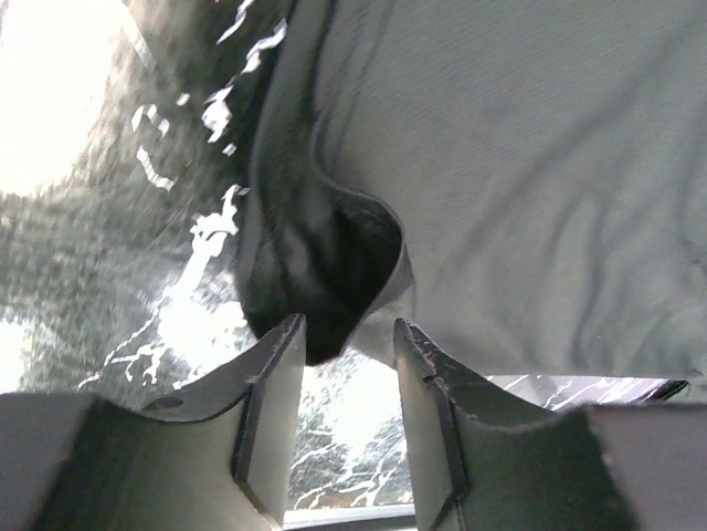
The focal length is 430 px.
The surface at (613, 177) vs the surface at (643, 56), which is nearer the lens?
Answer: the surface at (643, 56)
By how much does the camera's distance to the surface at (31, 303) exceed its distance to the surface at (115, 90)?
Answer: 2.7 centimetres
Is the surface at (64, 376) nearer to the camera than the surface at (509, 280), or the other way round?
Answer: the surface at (64, 376)
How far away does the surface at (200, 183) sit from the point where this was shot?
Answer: 12.6 centimetres
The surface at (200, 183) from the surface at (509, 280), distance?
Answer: 14.1 centimetres
